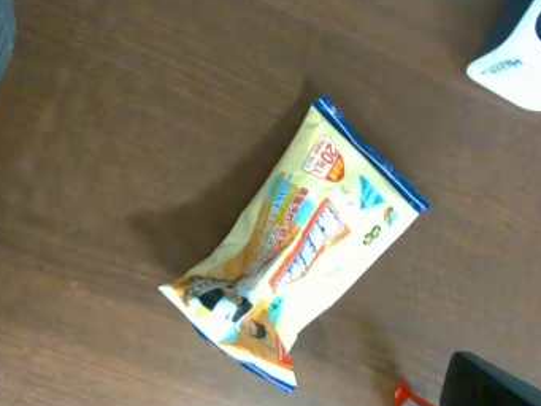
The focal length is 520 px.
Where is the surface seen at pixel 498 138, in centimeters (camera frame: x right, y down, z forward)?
(20.9, -6.0, 51.3)

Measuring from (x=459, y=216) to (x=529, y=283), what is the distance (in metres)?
0.097

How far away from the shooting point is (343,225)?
16.93 inches

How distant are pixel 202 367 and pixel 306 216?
0.509 ft

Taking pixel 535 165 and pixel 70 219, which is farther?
pixel 535 165

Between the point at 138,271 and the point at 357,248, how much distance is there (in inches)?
7.18

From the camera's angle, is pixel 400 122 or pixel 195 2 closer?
pixel 195 2

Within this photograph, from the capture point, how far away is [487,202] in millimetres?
511

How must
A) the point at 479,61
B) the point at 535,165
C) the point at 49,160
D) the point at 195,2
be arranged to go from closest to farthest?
the point at 49,160
the point at 195,2
the point at 479,61
the point at 535,165

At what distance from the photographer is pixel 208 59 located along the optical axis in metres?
0.432

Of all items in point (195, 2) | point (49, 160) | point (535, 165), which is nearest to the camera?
point (49, 160)

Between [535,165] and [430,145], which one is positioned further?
[535,165]

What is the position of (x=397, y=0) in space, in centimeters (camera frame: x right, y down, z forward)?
(11.1, -18.2, 48.2)

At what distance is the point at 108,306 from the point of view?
409 millimetres

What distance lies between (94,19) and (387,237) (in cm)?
30.4

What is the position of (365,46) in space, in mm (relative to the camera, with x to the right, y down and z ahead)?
(82, -139, 474)

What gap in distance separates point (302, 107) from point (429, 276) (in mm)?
194

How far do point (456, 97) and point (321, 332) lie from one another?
24.7cm

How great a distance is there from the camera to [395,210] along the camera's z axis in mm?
453

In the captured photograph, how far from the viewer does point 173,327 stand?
1.395 ft

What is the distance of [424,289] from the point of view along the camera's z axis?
493mm

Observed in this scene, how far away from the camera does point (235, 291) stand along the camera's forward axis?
0.399 m

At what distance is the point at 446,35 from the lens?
497 mm
